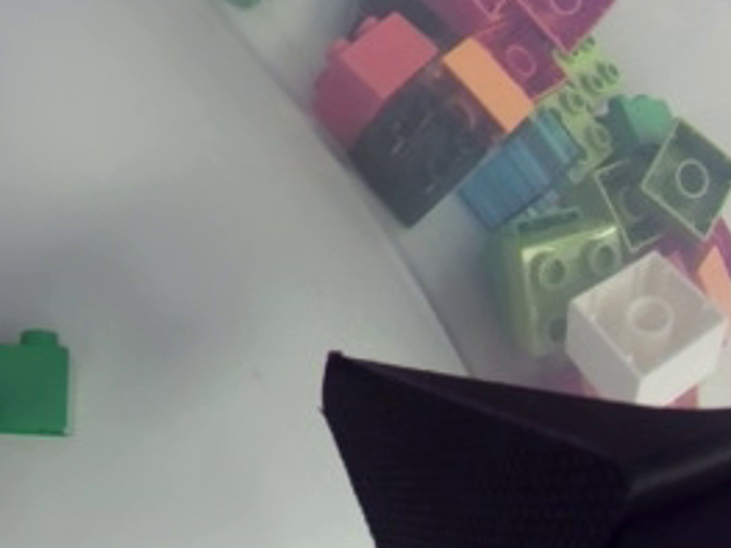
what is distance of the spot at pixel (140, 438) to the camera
15.9 centimetres
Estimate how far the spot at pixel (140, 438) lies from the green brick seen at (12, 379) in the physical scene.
4.5 centimetres
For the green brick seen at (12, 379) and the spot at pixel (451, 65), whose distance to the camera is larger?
the spot at pixel (451, 65)
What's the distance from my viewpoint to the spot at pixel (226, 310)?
17.8 centimetres
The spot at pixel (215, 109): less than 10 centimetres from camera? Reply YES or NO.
NO
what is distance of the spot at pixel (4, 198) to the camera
16.2 centimetres
